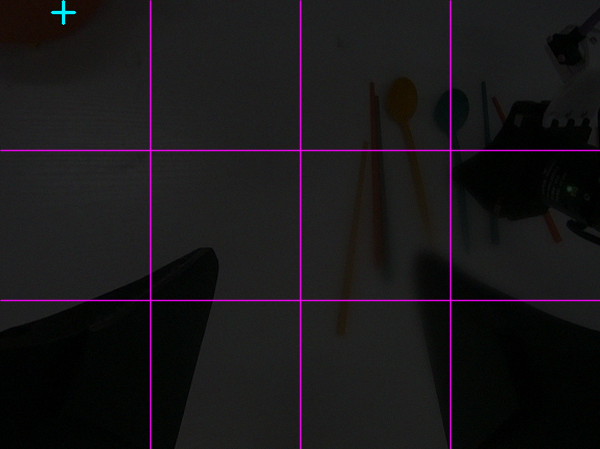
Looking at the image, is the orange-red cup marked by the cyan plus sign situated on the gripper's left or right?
left
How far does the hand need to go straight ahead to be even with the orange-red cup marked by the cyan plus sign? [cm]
21
